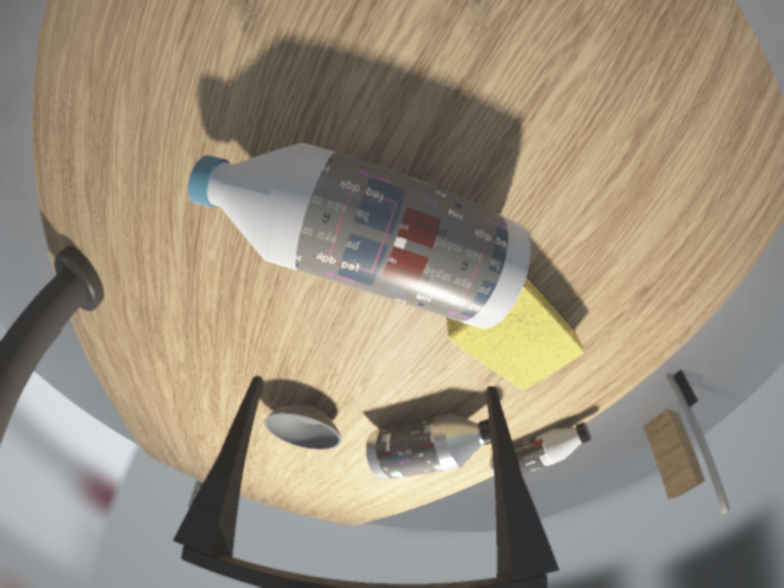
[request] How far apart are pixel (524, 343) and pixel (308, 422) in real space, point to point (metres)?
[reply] 0.295
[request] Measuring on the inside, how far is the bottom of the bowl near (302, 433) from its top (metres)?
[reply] 0.028
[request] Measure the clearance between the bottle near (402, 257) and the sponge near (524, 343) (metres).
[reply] 0.013
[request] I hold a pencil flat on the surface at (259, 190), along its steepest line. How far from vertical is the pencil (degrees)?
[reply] 49
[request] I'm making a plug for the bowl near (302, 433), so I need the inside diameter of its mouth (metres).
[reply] 0.093
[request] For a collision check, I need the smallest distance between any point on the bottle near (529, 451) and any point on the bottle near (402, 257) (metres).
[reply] 0.295
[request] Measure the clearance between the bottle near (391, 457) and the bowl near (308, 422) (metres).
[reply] 0.030
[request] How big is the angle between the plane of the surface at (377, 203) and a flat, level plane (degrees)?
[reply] 47
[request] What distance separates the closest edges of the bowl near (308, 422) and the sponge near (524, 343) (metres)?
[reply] 0.186
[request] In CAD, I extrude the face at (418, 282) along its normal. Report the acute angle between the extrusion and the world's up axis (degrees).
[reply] 3
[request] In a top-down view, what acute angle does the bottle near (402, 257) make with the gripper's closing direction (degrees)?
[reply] 19
